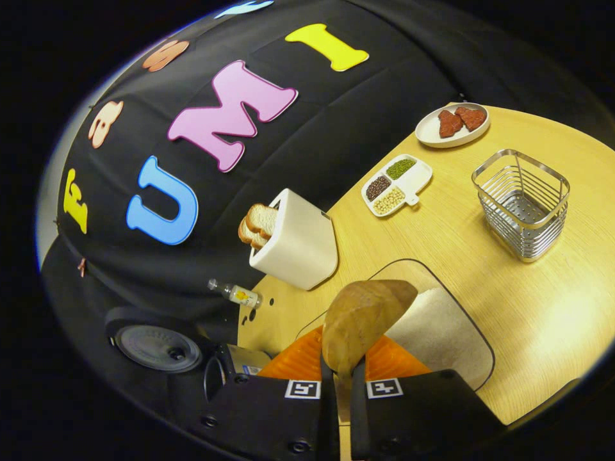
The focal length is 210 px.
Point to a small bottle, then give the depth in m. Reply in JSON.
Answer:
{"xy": [235, 294], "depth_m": 0.591}

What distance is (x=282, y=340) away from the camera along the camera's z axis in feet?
1.467

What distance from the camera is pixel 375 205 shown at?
0.426m

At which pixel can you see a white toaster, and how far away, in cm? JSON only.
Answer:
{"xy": [295, 240], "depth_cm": 38.4}

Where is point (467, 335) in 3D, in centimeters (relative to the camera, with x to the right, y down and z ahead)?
(17.8, 13.9, 15.1)

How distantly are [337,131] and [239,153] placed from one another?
1.037 feet

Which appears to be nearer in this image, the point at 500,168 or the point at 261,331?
the point at 500,168

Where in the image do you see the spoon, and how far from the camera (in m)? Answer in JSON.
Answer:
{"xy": [365, 314], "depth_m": 0.077}

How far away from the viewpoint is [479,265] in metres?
0.192

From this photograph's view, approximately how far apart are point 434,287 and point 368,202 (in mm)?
280

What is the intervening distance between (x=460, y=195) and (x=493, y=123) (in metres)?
0.252

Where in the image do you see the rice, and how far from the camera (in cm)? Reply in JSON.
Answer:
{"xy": [442, 332], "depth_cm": 18.1}

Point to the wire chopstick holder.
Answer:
(522,205)

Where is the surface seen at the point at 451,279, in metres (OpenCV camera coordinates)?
(0.190, 0.075, 0.218)

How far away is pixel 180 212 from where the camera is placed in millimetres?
628

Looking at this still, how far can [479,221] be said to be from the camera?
0.220 m

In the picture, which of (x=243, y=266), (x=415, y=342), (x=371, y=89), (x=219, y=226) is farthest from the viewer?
(x=243, y=266)

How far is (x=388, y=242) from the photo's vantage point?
354 mm

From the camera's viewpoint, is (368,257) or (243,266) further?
(243,266)

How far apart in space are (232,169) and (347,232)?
1.398 feet

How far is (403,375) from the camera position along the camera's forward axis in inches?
2.39

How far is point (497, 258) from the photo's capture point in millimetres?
173
